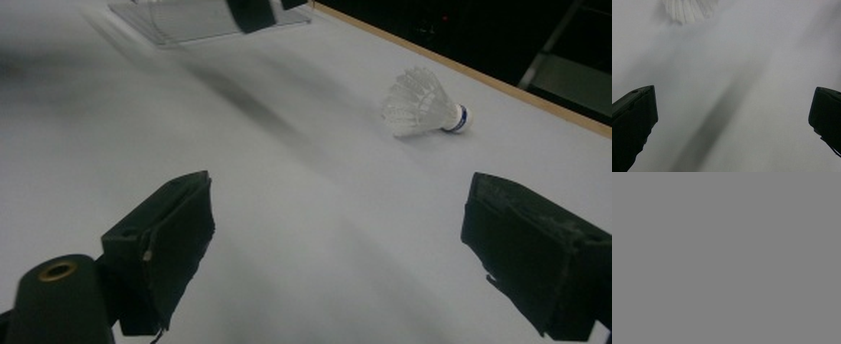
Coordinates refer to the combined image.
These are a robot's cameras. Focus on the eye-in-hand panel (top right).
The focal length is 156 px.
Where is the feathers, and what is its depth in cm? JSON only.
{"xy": [690, 9], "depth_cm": 19.0}
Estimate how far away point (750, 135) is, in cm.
17.5
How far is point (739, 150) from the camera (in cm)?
17.1
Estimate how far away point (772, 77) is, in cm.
18.7
